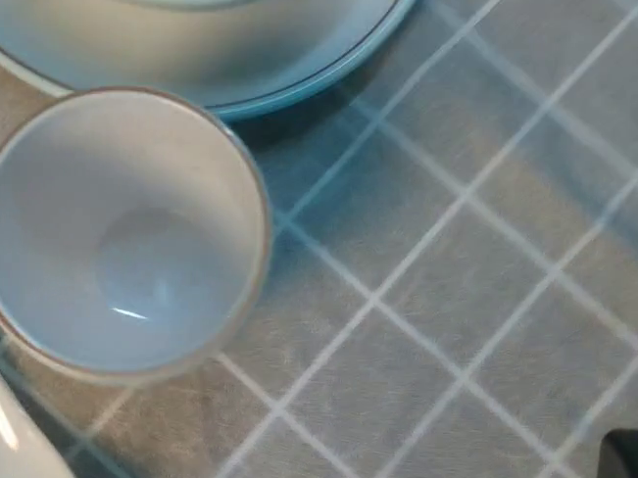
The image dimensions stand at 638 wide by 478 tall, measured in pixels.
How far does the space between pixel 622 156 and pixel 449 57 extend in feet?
0.226

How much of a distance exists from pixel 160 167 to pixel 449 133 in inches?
4.00

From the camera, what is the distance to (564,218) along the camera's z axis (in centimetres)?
29.9

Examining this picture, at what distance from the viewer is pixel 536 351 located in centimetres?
28.8

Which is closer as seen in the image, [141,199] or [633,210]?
[141,199]

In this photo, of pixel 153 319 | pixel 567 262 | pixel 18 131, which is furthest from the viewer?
pixel 567 262

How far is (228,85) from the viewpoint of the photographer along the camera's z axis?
291mm

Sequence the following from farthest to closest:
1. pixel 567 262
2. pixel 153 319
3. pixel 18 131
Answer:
1. pixel 567 262
2. pixel 153 319
3. pixel 18 131

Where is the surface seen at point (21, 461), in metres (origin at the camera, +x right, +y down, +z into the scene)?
(-0.089, 0.067, 0.264)

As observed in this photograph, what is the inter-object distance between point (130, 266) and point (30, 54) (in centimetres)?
7.5

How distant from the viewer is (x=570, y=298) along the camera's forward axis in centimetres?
29.3

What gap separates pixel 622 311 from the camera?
0.292 m

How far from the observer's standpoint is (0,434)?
0.876 ft

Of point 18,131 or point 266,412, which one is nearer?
point 18,131

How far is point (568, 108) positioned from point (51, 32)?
176 millimetres

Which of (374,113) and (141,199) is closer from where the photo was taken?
(141,199)

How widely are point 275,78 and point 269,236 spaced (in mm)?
91

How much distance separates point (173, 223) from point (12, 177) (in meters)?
0.069

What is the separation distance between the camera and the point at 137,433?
10.85 inches

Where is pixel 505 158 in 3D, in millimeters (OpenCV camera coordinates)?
(63, -28, 302)

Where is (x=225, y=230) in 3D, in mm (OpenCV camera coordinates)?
(-28, -3, 271)

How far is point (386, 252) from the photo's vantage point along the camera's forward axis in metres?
0.293

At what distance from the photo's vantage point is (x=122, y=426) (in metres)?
0.276
